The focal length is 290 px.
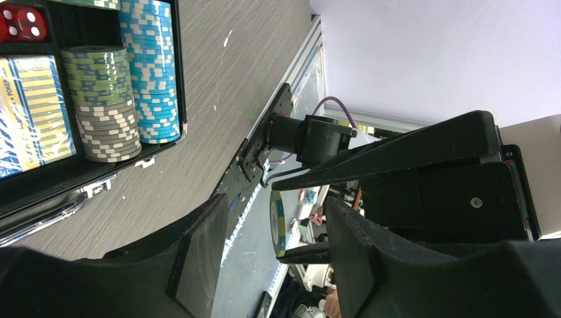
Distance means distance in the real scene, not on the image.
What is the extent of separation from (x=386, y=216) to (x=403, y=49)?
0.56 m

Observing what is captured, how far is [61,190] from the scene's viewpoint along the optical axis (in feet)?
0.61

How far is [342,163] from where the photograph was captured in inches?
6.74

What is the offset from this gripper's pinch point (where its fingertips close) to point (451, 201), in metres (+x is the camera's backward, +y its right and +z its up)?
(-0.012, 0.100, -0.005)

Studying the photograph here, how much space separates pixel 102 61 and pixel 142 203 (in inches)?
6.46

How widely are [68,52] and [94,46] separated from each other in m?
0.02

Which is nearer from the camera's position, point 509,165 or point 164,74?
point 509,165

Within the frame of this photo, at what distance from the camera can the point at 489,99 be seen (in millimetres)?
629

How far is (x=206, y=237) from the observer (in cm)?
9.6

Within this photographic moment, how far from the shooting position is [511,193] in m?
0.14

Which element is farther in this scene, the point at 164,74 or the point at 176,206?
the point at 176,206

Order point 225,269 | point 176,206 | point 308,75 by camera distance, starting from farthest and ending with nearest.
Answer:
point 308,75, point 225,269, point 176,206

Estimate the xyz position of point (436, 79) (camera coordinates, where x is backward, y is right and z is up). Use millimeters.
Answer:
(-649, 357, 184)

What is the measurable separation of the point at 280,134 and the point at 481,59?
44.5 centimetres

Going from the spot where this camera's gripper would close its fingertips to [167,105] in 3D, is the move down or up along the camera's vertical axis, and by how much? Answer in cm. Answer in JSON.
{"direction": "up", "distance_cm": 6.4}

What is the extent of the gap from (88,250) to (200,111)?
18.6cm

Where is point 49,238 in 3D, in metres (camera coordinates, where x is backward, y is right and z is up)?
(-0.220, -0.180, -0.061)

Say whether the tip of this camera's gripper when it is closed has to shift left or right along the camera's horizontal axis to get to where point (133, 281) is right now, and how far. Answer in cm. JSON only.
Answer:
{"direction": "left", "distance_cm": 2.3}

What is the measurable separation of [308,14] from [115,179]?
0.51 m

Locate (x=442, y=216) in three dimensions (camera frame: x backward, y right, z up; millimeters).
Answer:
(-167, 95, -33)

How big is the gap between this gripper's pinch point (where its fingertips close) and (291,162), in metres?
0.51

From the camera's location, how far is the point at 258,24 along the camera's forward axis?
425 millimetres

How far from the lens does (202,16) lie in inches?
12.44

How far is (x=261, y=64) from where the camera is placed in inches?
18.24

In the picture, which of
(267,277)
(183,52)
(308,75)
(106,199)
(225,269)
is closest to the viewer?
(106,199)

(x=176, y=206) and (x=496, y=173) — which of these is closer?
(x=496, y=173)

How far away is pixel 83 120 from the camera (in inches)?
7.54
